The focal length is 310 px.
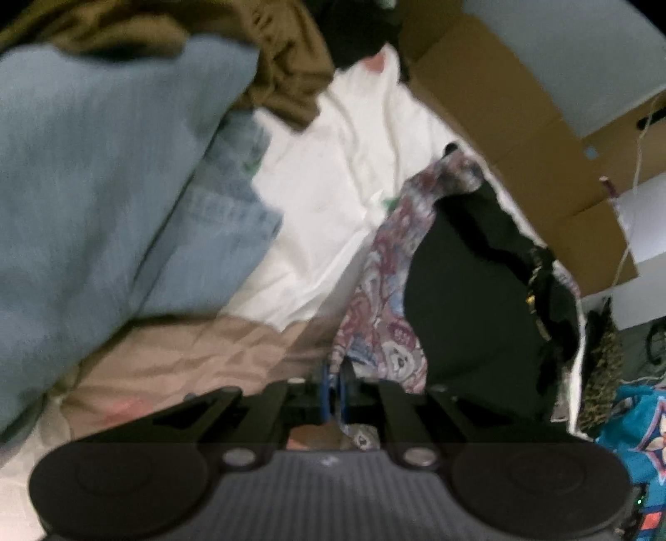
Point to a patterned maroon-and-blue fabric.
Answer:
(386, 291)

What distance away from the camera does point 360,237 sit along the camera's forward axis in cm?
27.9

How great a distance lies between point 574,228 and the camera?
54.6 centimetres

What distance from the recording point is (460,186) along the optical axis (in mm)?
342

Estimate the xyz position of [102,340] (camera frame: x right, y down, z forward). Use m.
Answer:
(-0.119, 0.025, 0.127)

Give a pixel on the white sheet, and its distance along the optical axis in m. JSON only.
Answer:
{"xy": [333, 166], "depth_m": 0.288}

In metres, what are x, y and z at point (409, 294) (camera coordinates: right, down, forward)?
(0.073, 0.003, 0.275)

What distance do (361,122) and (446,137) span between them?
19.8cm

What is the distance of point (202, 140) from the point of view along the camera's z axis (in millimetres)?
167

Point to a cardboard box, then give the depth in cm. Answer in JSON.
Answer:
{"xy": [520, 124], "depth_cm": 52.1}

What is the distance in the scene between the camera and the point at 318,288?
0.241m

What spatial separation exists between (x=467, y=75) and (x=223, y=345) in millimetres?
699

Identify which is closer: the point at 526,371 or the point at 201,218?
the point at 201,218

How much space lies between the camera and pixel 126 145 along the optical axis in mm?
111

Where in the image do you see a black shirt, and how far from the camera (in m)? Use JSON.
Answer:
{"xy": [478, 271], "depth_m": 0.338}

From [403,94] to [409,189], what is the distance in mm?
212

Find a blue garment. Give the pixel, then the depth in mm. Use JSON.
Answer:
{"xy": [104, 187], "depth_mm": 107}

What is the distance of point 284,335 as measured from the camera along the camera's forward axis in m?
0.219

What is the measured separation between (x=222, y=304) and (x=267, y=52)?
19.0cm

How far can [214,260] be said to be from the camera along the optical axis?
0.597 ft

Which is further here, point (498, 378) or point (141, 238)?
point (498, 378)

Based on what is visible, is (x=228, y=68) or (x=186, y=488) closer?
(x=186, y=488)
